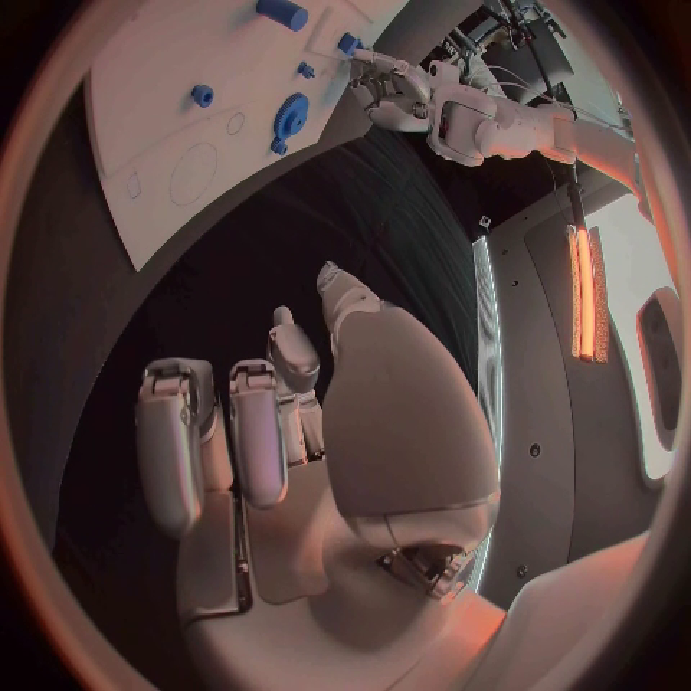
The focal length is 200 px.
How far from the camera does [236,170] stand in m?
0.23

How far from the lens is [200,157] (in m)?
0.15

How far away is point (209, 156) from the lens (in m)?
0.16
